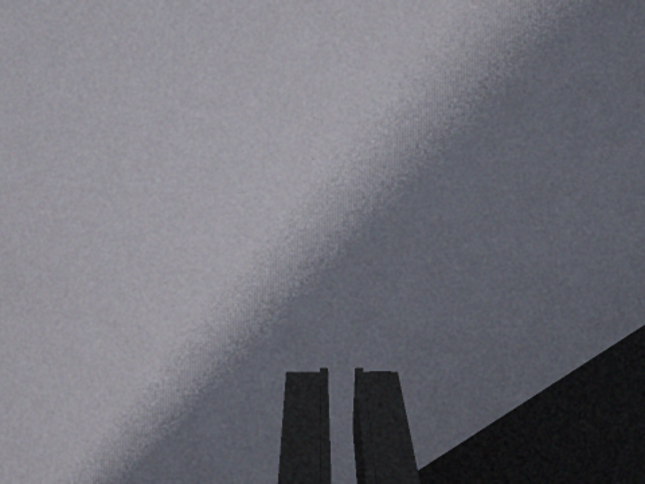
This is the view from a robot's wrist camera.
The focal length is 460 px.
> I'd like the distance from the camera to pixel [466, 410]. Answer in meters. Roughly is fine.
0.26 meters.
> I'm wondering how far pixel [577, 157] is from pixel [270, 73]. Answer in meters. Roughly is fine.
0.12 meters.
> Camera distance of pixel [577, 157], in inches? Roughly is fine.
7 inches.
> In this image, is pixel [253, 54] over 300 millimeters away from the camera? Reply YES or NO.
NO.
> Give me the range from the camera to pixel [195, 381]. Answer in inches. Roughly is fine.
10 inches.
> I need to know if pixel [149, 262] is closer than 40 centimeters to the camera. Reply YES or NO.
YES.
